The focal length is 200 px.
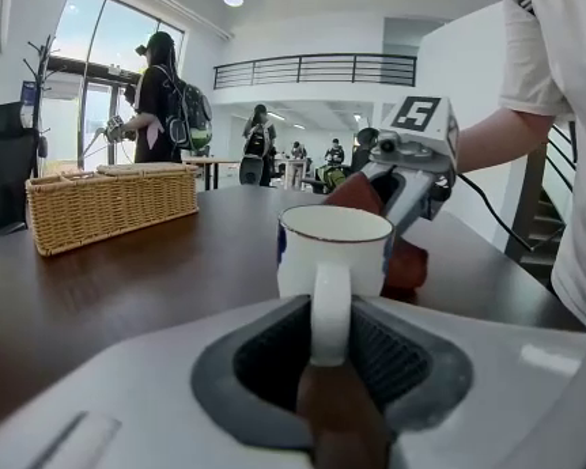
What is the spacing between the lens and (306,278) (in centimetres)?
11.8

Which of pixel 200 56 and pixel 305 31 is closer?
pixel 305 31

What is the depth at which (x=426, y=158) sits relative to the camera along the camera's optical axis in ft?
0.617

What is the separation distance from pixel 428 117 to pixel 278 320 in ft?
0.797

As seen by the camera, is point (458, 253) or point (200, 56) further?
point (200, 56)

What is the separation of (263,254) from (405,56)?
5.569 meters

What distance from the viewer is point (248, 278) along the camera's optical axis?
23.6cm

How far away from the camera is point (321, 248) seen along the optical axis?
4.43 inches

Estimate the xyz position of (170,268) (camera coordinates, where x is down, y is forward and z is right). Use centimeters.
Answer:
(4.4, 23.9, -14.7)

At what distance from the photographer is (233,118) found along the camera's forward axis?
5.860m

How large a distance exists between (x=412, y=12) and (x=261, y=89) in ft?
14.477

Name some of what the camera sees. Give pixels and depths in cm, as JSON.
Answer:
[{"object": "cloth", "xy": [401, 260], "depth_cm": 18.6}, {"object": "mug", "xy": [331, 248], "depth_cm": 11.1}]

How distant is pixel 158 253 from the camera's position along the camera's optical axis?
268 millimetres

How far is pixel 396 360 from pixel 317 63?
5.752 m

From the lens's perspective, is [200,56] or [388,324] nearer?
[388,324]

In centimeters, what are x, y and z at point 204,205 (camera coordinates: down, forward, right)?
(-6.5, 49.8, -22.1)

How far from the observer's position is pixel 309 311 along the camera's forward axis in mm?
106

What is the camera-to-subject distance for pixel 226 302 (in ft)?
0.644
